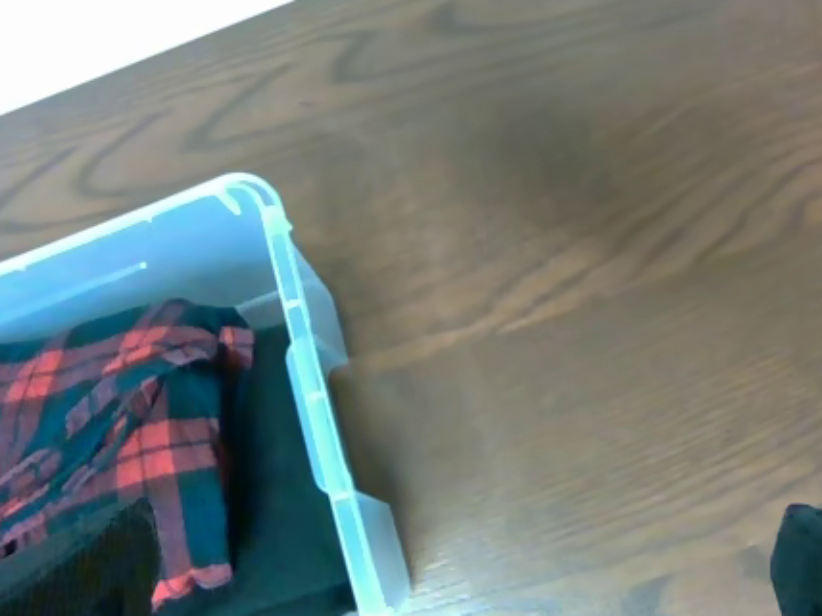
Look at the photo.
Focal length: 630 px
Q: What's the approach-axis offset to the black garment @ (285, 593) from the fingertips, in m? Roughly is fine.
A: 0.18
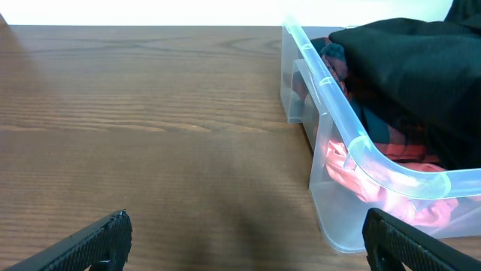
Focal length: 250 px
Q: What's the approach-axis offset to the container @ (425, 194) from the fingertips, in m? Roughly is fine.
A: 0.02
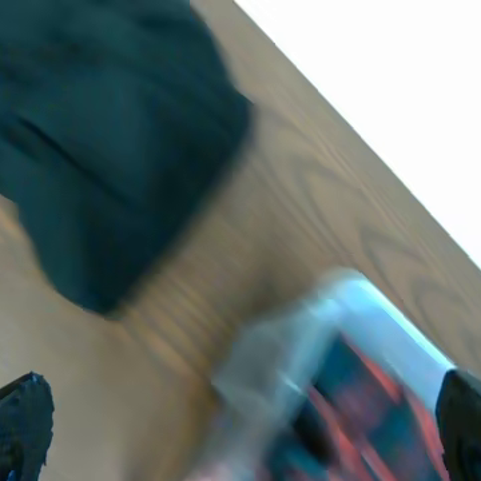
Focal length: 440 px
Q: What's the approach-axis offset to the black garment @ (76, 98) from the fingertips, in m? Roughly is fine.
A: 0.24
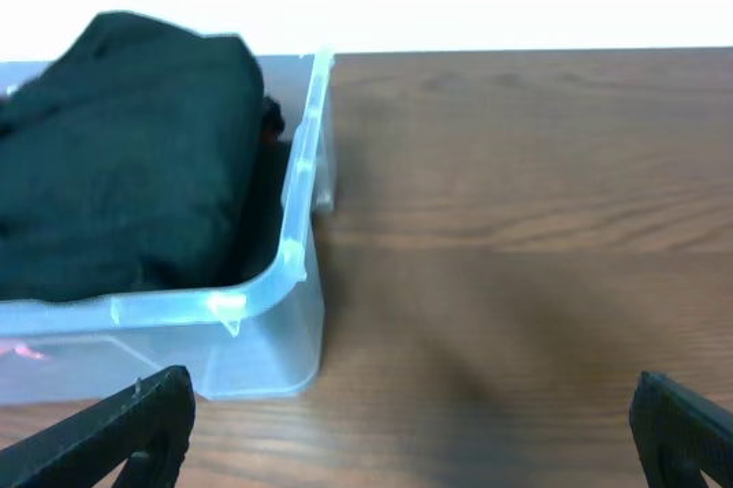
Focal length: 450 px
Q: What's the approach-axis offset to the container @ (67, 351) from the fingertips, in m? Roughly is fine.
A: 0.11
